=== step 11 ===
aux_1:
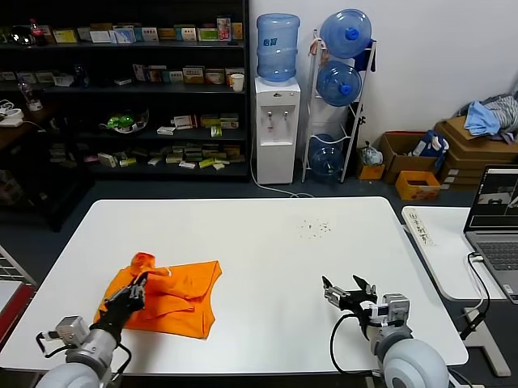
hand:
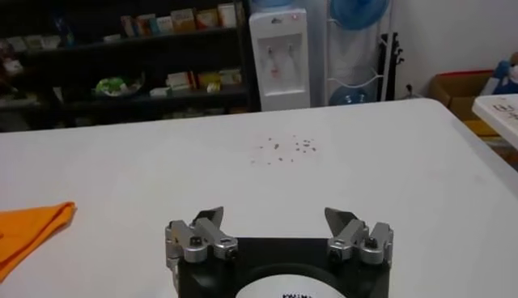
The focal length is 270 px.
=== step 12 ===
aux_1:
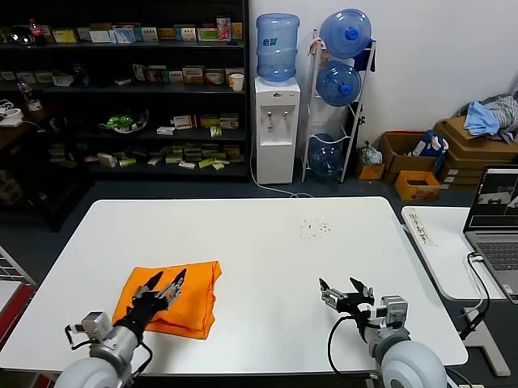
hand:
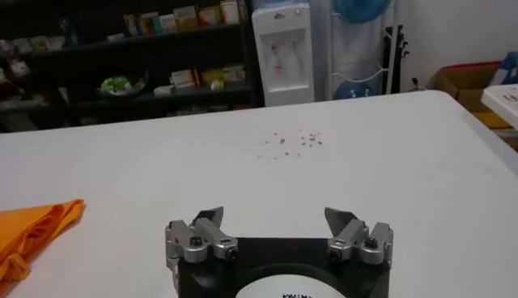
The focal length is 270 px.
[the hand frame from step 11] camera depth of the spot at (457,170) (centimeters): 38
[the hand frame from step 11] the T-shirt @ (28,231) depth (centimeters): 39
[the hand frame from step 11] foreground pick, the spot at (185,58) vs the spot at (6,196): spot at (6,196)
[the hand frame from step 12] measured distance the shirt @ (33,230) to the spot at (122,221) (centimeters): 12
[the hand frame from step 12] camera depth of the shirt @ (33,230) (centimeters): 37
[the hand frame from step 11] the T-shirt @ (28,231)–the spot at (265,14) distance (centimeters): 135
